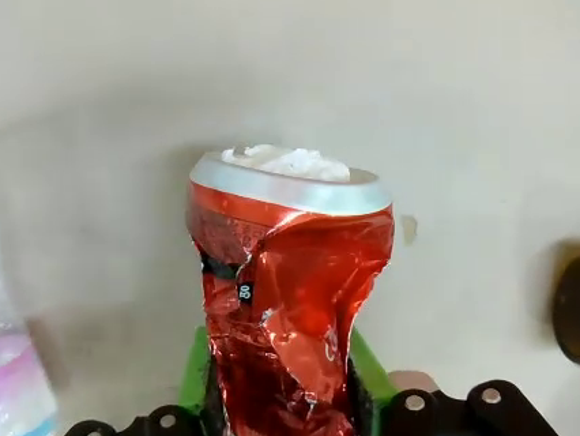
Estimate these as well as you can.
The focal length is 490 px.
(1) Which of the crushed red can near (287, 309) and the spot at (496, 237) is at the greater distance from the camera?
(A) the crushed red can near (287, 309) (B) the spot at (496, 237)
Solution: B
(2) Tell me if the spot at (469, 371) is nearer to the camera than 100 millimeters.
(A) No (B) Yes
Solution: A
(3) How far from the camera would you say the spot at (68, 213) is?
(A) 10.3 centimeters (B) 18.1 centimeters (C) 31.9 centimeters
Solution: B
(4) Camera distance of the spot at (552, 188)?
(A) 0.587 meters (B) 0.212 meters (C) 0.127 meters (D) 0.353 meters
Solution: B
